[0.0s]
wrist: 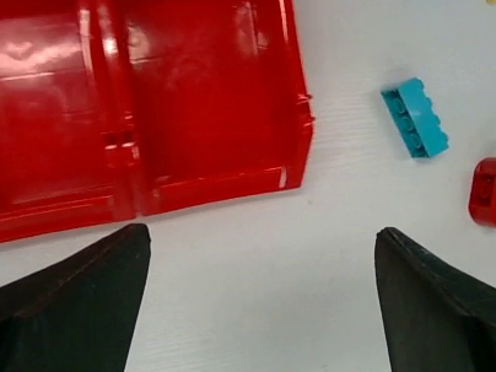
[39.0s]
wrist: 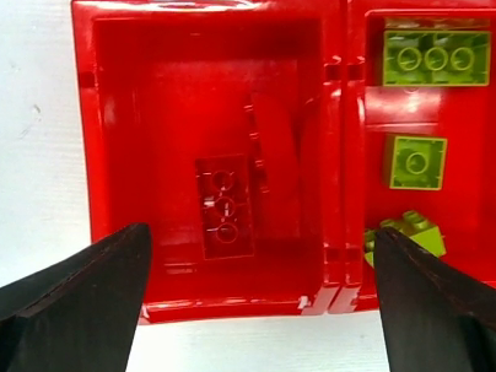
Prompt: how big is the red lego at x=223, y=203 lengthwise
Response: Approximately 6.2 centimetres.

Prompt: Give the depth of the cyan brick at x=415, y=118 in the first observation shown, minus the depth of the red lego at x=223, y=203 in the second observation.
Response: 7.7 centimetres.

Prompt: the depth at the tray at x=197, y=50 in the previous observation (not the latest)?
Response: Approximately 36.4 centimetres.

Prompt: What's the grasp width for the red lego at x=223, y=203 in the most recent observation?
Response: Approximately 3.1 centimetres.

